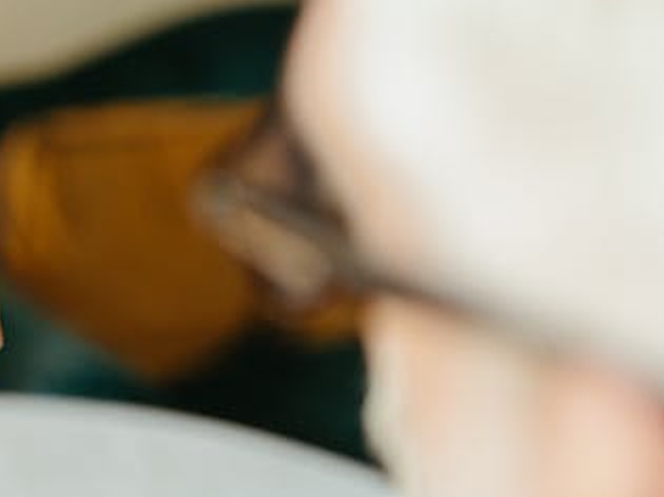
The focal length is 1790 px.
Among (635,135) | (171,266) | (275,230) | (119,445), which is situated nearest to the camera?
(635,135)

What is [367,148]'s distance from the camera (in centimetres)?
57

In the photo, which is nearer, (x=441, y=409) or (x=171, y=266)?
(x=441, y=409)

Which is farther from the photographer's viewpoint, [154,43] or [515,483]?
[154,43]

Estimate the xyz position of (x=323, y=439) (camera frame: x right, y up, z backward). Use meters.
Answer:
(-0.01, -0.25, -2.38)

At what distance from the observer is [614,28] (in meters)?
0.51

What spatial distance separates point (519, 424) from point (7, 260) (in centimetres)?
190

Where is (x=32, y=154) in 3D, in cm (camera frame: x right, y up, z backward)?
(-40, 13, -239)

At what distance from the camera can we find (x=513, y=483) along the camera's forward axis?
0.57 m

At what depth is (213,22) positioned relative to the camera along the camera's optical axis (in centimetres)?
275

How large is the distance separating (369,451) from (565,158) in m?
1.88

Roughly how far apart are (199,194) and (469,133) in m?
0.14

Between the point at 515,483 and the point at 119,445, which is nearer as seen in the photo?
the point at 515,483

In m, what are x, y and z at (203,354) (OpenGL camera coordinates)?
(-0.18, -0.15, -2.53)

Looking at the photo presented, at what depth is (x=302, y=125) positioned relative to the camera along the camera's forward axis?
613 millimetres

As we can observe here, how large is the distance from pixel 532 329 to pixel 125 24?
7.58 feet

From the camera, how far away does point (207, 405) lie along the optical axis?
8.06ft

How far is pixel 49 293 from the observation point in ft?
7.83

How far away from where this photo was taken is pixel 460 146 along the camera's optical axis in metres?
0.53

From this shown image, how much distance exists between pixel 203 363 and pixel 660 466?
203cm

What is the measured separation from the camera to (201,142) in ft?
8.31

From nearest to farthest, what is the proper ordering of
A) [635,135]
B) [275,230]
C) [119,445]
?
[635,135] < [275,230] < [119,445]

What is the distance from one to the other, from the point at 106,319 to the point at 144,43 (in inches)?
19.2
